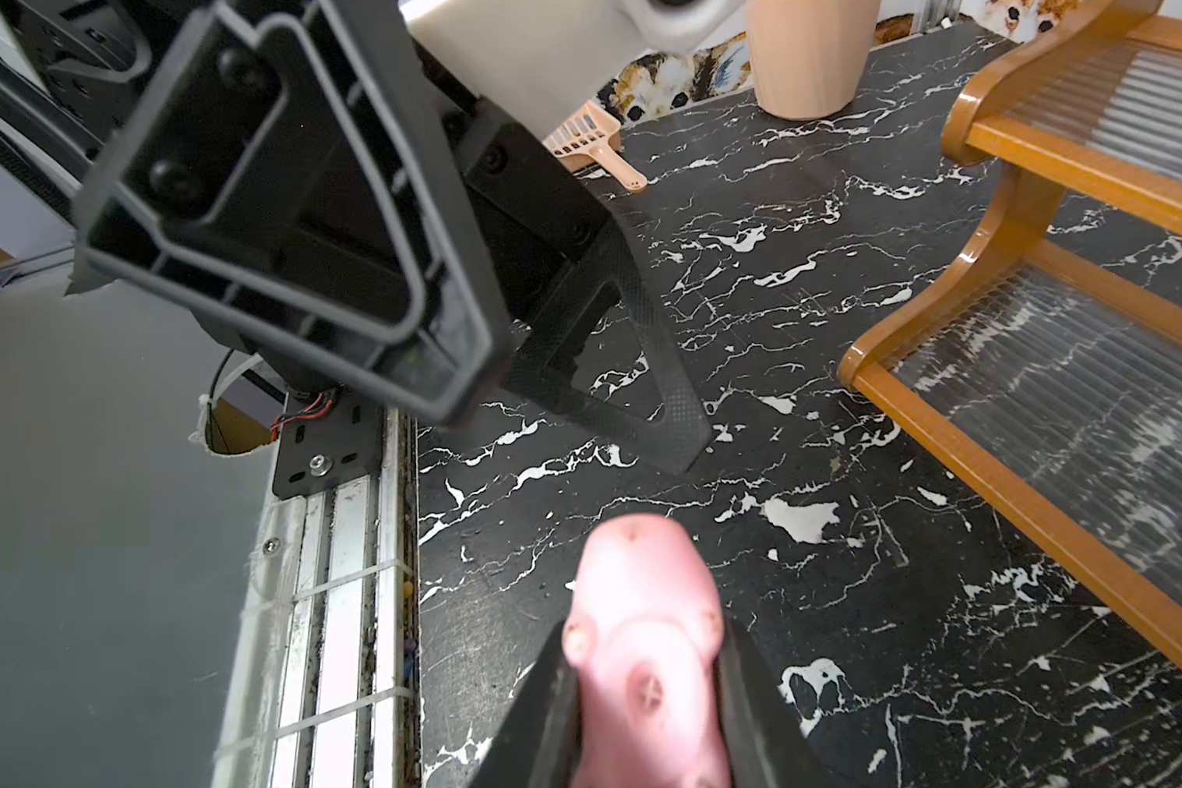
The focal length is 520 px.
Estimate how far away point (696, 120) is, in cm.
57.7
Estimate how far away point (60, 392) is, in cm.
44.9
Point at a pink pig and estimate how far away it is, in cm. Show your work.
Location: (644, 627)
Edge pixels: (573, 665), (714, 659)
Size in the image = √((714 − 573)² + (665 − 659)²) = 141 px
True size ≈ 2.1 cm
Distance = focal length × true size ÷ size in the image = 520 × 2.1 ÷ 141 = 7.7 cm
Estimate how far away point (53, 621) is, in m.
0.321
